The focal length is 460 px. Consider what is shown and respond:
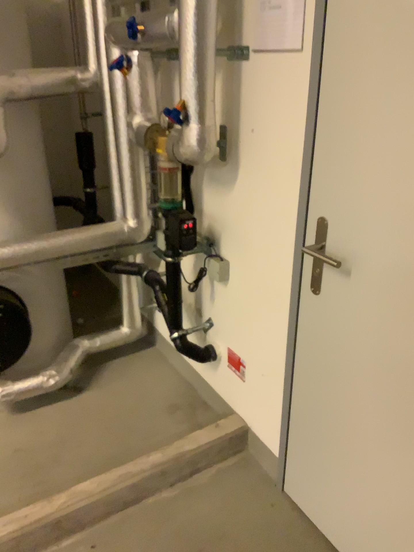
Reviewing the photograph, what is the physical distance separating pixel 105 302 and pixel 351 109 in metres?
2.31

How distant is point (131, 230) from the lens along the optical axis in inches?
83.5

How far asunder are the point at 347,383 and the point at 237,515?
0.71 meters

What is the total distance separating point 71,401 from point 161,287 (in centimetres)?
73

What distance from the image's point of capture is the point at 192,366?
7.13 ft

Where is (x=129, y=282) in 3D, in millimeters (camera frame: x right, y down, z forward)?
(-409, 67, 2475)

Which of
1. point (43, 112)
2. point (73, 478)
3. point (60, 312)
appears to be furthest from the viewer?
point (43, 112)

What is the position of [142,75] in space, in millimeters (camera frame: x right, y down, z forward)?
(-233, -710, 1694)

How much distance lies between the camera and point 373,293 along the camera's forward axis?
1.14 metres

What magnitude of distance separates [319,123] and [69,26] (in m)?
2.20

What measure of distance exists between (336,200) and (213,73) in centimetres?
60

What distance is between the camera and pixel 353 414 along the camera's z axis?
1.30 m

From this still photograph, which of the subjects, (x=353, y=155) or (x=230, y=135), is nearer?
(x=353, y=155)

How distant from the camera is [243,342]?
1.79 metres

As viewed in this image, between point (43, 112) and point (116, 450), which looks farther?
point (43, 112)

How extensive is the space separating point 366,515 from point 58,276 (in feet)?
5.65

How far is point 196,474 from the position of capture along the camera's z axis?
1802mm

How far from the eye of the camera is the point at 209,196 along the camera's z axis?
5.80 ft

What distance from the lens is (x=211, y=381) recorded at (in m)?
2.10

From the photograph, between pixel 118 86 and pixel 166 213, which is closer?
pixel 166 213

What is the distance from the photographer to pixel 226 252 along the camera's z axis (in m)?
1.75

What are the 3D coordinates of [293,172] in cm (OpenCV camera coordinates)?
(25, -28, 133)

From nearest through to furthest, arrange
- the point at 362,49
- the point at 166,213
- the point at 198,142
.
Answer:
the point at 362,49 → the point at 198,142 → the point at 166,213
